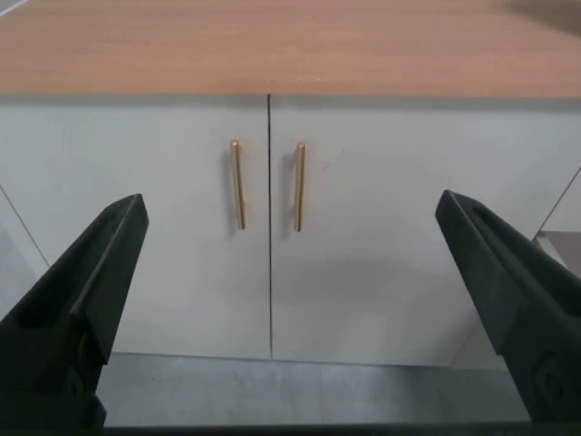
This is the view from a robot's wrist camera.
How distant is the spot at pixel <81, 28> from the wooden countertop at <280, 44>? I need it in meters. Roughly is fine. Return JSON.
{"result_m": 0.31}

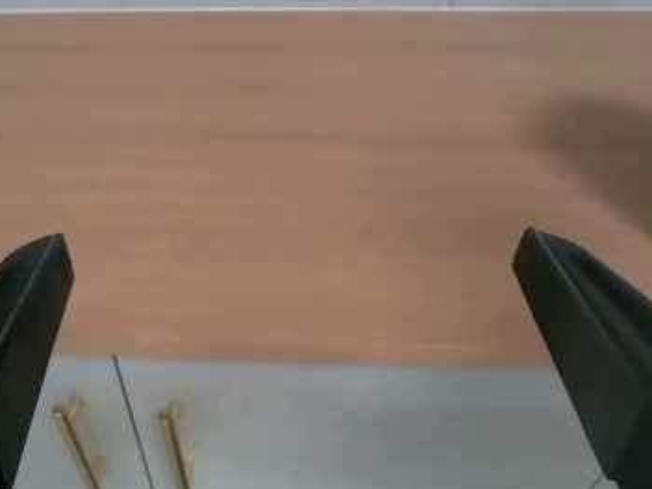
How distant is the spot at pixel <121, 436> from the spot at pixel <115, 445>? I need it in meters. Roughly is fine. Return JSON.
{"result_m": 0.02}

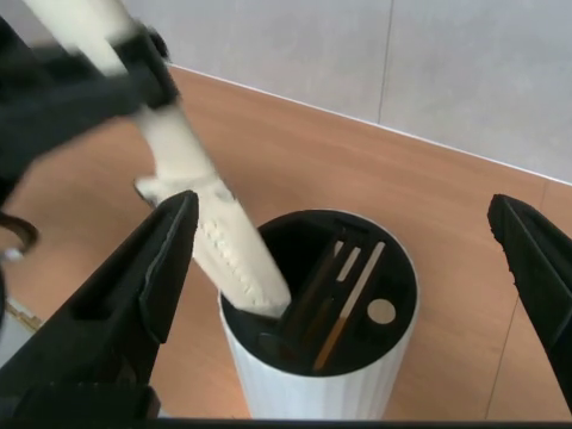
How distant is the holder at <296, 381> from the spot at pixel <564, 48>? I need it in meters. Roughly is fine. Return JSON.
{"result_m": 0.57}

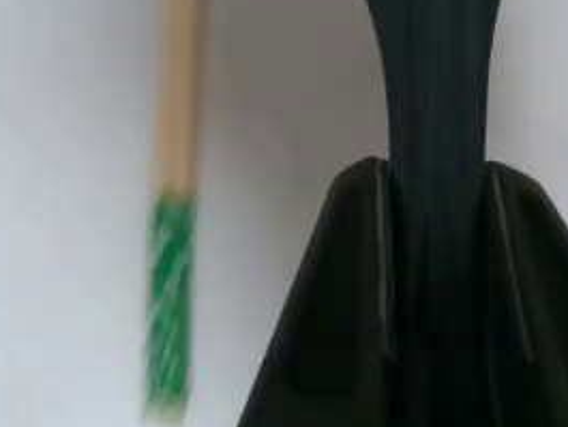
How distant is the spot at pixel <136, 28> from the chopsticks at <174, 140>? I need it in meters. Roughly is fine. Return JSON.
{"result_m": 0.04}

